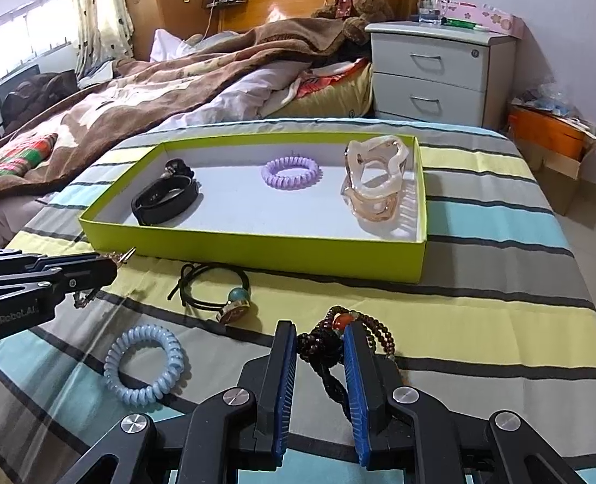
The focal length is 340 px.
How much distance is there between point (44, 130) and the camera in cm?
116.9

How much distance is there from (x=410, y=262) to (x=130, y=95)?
128.5 cm

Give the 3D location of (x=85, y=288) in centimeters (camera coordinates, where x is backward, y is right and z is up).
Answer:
(-17.5, -13.1, -2.8)

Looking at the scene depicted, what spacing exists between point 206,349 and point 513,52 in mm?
1331

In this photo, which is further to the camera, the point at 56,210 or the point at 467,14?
the point at 467,14

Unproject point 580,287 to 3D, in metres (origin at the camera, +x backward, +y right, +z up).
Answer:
(-0.166, 0.191, -0.030)

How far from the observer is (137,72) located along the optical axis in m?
1.645

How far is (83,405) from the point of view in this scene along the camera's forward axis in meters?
0.154

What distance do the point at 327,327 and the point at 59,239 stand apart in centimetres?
31.9

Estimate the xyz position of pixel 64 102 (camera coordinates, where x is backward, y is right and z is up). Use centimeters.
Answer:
(-145.9, -135.2, 80.0)

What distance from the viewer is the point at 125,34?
2088 millimetres

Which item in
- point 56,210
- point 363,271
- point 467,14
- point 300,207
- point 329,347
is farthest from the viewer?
point 467,14

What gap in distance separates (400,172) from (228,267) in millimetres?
140

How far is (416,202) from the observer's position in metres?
0.253

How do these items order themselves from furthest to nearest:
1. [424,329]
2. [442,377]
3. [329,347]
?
[424,329] → [442,377] → [329,347]

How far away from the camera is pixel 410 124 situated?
0.383 meters

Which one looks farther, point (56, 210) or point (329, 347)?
point (56, 210)

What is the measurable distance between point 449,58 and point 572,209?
2.482ft

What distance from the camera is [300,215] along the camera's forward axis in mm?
262

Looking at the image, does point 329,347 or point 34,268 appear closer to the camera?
point 329,347

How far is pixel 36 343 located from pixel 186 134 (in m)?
0.351

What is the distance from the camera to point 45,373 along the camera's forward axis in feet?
0.560

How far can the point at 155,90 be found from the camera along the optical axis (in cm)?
109.3
